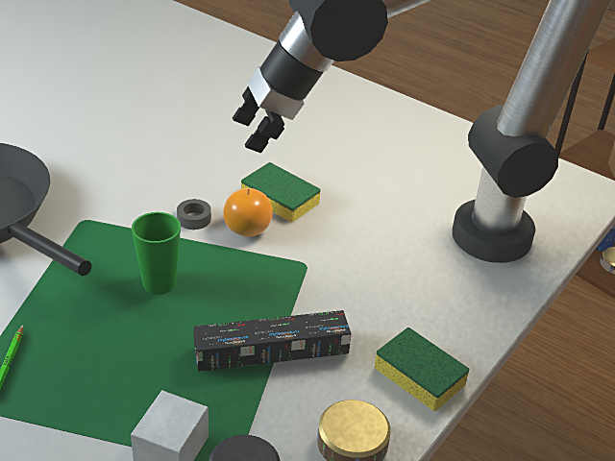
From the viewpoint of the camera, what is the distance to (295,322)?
1204 millimetres

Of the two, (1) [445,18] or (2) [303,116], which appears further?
(1) [445,18]

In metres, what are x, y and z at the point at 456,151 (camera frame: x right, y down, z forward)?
(0.259, -0.138, 1.609)

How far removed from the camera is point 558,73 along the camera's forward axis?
121.5 cm

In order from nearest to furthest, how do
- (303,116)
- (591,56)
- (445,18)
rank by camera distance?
(303,116) → (591,56) → (445,18)

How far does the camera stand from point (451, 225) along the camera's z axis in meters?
1.447

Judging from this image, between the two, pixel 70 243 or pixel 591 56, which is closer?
pixel 70 243

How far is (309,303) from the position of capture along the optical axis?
50.89 inches

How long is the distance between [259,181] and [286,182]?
42mm

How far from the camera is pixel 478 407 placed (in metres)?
2.107

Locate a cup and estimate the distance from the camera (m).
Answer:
(157, 254), 1.230 m

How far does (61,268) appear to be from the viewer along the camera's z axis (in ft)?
4.318

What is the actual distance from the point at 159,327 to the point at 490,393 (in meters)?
1.125

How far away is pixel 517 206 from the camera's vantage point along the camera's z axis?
1.349 m

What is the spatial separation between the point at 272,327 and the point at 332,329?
7.7 cm

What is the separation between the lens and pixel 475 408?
2105 millimetres

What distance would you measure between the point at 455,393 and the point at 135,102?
0.829 metres

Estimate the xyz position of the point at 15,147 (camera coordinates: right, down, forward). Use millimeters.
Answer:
(-460, -131, 1464)
